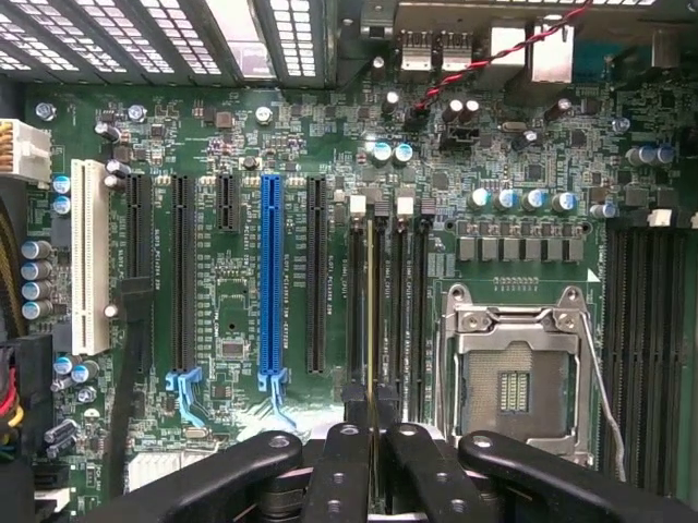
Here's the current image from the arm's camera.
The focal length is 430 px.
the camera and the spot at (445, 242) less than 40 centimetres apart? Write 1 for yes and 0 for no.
1
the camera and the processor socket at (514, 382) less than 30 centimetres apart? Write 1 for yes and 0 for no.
1
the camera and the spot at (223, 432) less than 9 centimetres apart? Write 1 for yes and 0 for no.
0
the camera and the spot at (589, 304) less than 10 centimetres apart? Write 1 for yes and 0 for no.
0
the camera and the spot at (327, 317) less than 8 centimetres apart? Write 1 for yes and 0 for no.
0
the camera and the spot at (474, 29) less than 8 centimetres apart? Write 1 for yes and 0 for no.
0
